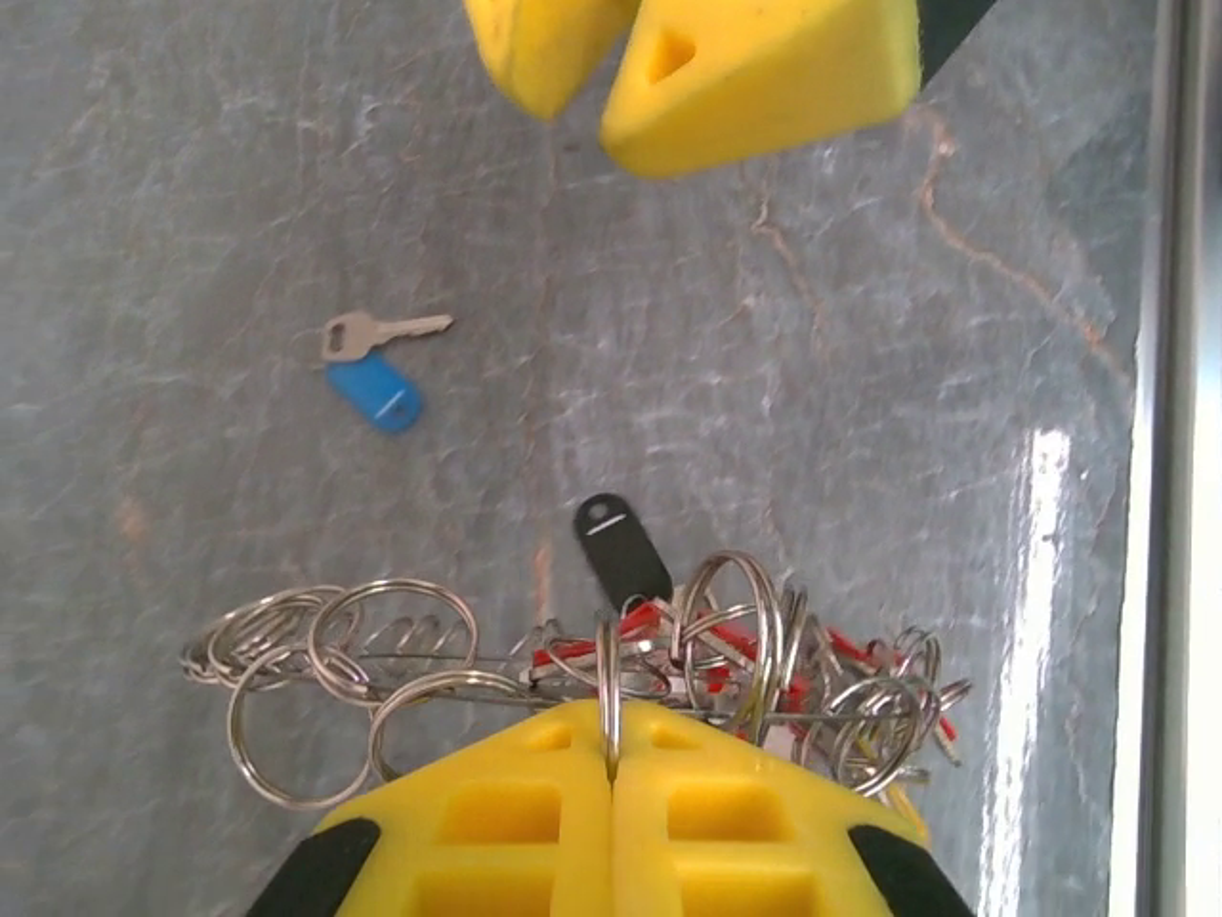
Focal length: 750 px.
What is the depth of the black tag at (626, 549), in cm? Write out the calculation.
Actual span ≈ 2.4 cm
Opposite edges: (590, 568), (649, 538)
Span in pixels = sqrt((649 - 590)^2 + (568 - 538)^2) = 66 px
Depth = focal length * actual span / span in pixels = 750 * 2.4 / 66 = 27.3 cm
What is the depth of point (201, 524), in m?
0.29
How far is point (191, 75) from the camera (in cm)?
37.2
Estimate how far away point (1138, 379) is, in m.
0.26
